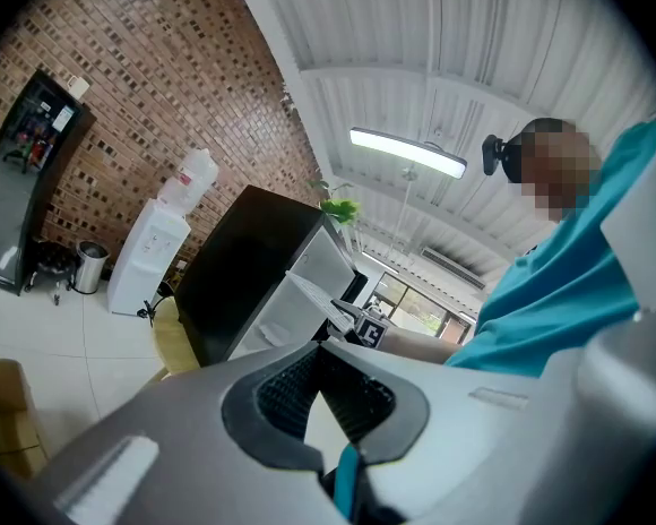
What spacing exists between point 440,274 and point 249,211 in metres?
4.530

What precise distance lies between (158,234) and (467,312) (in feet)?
21.280

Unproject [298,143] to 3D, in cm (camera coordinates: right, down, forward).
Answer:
(-39.9, -168.2, 208.2)

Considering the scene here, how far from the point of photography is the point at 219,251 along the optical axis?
45.5cm

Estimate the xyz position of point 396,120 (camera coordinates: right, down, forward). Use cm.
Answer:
(84.1, -168.6, 162.4)

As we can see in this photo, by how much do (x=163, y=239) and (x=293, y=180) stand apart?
6.349 feet

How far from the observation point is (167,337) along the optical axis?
349 millimetres

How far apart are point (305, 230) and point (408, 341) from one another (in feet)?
1.178

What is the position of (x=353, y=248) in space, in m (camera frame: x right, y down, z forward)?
(0.785, -0.436, 5.211)

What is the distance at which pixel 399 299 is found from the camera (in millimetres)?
4750

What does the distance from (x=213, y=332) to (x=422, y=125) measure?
2.474 m

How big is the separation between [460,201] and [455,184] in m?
0.325

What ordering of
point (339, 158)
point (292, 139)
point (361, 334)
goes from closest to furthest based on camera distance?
point (361, 334) < point (292, 139) < point (339, 158)

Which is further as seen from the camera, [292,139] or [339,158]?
[339,158]

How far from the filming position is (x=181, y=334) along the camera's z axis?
39.7 centimetres

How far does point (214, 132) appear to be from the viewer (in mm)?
1167

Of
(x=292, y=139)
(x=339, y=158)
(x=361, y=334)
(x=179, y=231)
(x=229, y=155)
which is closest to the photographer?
(x=361, y=334)

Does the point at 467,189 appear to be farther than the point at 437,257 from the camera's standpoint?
No

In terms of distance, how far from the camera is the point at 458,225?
2377 millimetres

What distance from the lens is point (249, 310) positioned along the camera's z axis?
351 millimetres

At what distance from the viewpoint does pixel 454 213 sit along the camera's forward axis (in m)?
2.383

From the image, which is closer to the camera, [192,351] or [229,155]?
[192,351]

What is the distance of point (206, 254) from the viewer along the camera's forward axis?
1.571 ft
